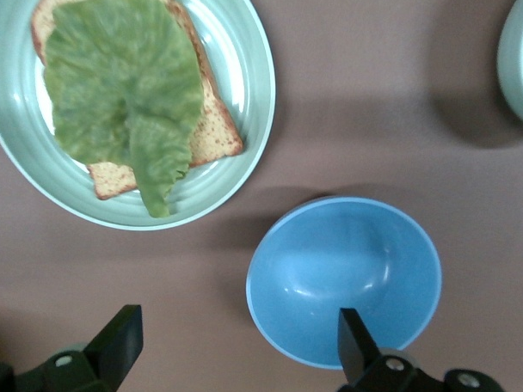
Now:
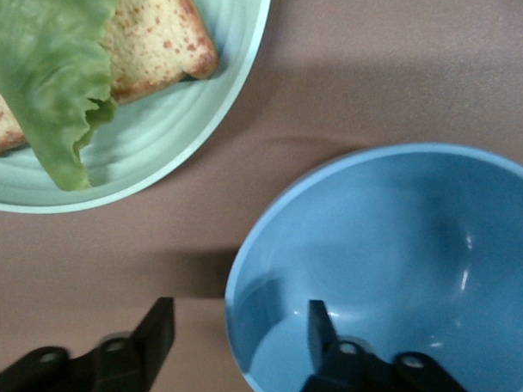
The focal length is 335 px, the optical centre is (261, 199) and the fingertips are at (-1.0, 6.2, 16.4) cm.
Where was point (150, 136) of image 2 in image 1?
[201, 185]
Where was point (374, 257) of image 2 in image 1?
[334, 258]
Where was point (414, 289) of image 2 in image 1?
[359, 277]
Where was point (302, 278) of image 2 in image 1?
[291, 272]
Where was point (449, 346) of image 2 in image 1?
[382, 308]
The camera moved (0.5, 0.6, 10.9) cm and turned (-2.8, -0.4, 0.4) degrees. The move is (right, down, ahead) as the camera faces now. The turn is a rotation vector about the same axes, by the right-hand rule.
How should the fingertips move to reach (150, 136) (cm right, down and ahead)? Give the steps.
Same point in image 1: (201, 185)
Lens distortion: small
Corrected for the turn = (201, 185) rotated by (2.8, 0.4, -0.4) degrees = (203, 169)
Disparity in x = 203 - 150 = 53 px
Pixels from centre = 203 - 261 = -58 px
Depth = (focal length * move right - pixels from centre * move ahead) / disparity = (335 * 0.5 - (-58) * 10.9) / 53 = (167.5 - (-632.2)) / 53 = 799.7 / 53 = 15.1 cm
Right of the camera = (x - centre x) * depth / focal length = (150 - 261) * 15.1 / 335 = -5.0 cm
Down from the camera = (y - centre y) * depth / focal length = (136 - 199) * 15.1 / 335 = -2.8 cm
Offset = (right, down, depth) - fingertips = (-5.0, -2.8, 15.1) - (-1.0, 6.2, 16.4) = (-4.0, -9.0, -1.3) cm
Between the fingers? no
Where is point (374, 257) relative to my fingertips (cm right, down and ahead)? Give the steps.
Same point in image 1: (334, 258)
Lens distortion: small
Corrected for the turn = (334, 258) rotated by (2.8, 0.4, -0.4) degrees = (336, 241)
Disparity in x = 336 - 374 = -38 px
Pixels from centre = 336 - 261 = 75 px
Depth = (focal length * move right - pixels from centre * move ahead) / disparity = (335 * 0.5 - 75 * 10.9) / (-38) = (167.5 - 817.5) / (-38) = -650 / (-38) = 17.1 cm
Right of the camera = (x - centre x) * depth / focal length = (374 - 261) * 17.1 / 335 = 5.8 cm
Down from the camera = (y - centre y) * depth / focal length = (257 - 199) * 17.1 / 335 = 3.0 cm
Offset = (right, down, depth) - fingertips = (5.8, 3.0, 17.1) - (-1.0, 6.2, 16.4) = (6.8, -3.2, 0.7) cm
Between the fingers? no
